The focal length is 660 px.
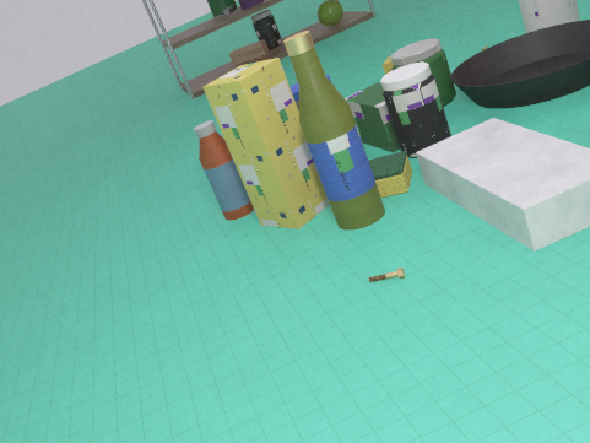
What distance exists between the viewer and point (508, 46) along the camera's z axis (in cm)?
111.1

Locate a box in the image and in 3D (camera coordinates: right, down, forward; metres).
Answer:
(268, 144), at (-0.034, -0.094, 0.808)

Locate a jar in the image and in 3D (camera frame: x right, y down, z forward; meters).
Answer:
[415,107], at (0.155, -0.149, 0.882)

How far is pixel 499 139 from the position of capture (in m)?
0.762

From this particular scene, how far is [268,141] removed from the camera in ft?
2.649

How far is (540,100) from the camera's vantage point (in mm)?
938

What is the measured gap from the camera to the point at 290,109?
0.828m

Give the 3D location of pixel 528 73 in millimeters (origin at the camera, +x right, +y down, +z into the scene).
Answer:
(357, -229, 1061)

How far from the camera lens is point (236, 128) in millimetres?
826

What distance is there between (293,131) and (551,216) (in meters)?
0.336

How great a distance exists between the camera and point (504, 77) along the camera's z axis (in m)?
1.081

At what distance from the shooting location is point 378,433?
483 mm

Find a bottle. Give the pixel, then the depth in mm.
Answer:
(222, 172), 932 mm

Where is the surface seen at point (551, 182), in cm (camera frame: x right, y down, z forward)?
(23.3, -3.6, 63.2)

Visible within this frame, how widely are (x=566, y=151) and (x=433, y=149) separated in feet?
0.540

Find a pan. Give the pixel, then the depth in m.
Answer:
(544, 59), 1.092 m

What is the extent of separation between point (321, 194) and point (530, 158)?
274 millimetres
